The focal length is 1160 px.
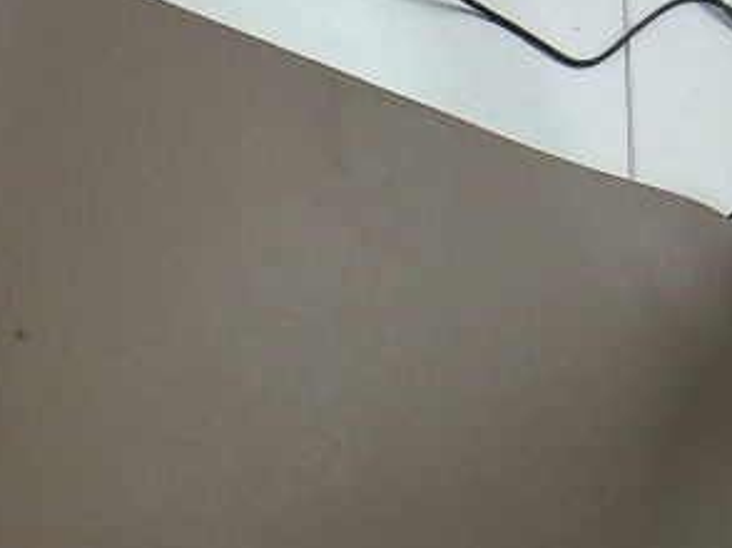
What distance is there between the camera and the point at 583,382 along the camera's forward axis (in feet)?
1.188

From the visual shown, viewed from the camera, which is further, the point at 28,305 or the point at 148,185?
the point at 148,185

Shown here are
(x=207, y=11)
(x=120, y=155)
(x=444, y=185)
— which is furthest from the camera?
(x=207, y=11)

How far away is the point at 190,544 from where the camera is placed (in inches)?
10.85

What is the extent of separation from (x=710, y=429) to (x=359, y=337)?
0.415 feet

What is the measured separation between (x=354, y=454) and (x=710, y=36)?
429mm

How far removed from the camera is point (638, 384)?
0.373 m

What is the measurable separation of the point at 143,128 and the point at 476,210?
11.0 cm

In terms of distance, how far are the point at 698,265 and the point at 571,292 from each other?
0.057 m

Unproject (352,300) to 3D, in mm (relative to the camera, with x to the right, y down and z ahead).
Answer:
(-4, 7, 331)

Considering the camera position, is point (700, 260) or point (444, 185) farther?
point (700, 260)

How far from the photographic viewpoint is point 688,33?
0.646 meters

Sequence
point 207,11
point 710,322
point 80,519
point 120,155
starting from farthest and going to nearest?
point 207,11 > point 710,322 > point 120,155 > point 80,519

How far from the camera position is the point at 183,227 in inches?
12.29

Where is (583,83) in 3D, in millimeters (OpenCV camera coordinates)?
(105, -92, 590)

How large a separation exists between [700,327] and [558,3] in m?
0.259

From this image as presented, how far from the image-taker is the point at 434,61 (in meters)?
0.545

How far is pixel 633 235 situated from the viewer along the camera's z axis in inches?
15.64

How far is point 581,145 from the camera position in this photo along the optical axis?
570 millimetres

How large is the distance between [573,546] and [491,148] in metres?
0.129

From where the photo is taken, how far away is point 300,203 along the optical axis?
336 millimetres

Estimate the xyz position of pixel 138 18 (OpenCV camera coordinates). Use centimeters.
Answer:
(-6.6, -7.4, 33.4)
